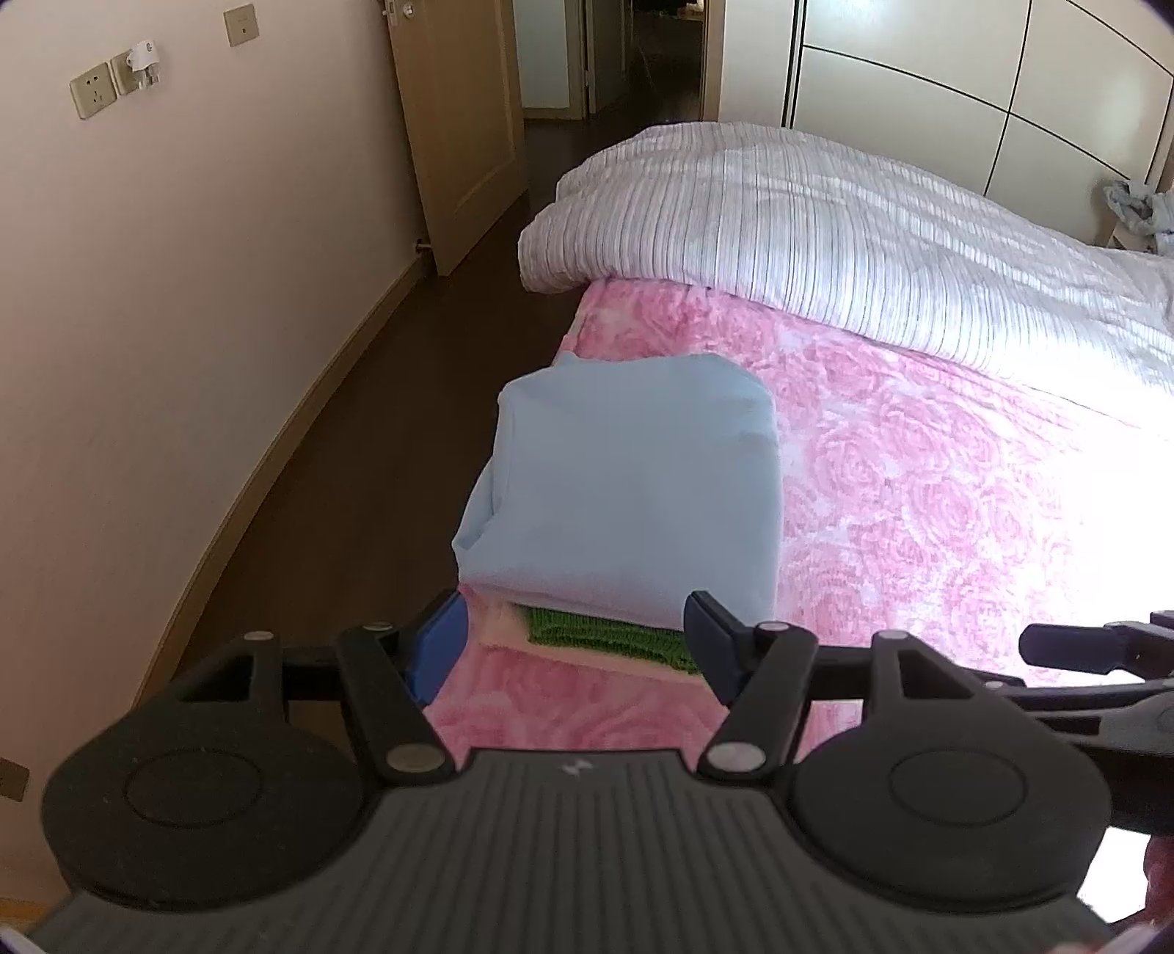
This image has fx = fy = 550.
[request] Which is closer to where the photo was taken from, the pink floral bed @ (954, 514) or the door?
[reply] The pink floral bed.
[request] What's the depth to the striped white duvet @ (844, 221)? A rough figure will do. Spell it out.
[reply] Six hundred ninety-nine millimetres.
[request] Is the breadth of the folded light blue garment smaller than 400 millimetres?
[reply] Yes.
